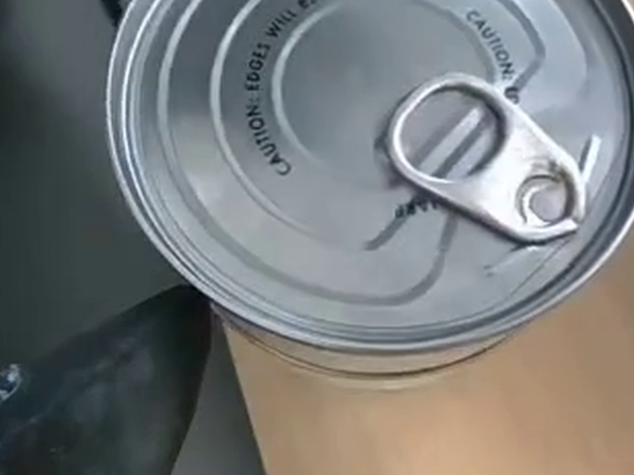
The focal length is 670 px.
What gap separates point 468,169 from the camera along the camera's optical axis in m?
0.098

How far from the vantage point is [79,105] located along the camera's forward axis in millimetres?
347

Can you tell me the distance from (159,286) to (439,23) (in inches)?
9.20

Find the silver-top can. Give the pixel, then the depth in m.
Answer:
(379, 126), 0.102 m

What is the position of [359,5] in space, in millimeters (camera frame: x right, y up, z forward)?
(7, 38, 109)

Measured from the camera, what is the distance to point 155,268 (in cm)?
31.8

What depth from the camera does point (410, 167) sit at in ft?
0.319

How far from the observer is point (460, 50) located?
105 mm

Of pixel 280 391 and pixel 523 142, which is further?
pixel 280 391

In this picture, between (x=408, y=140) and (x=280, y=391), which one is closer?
(x=408, y=140)

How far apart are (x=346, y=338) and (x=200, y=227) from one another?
0.027 metres

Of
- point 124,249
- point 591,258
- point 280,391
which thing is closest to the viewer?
point 591,258

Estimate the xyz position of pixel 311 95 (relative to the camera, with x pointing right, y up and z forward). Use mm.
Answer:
(-1, 22, 105)

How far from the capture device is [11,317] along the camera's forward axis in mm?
315

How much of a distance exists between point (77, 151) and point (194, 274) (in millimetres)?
265

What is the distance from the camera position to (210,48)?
10.9 cm

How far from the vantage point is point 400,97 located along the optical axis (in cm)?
10.3

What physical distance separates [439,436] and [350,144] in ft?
0.247
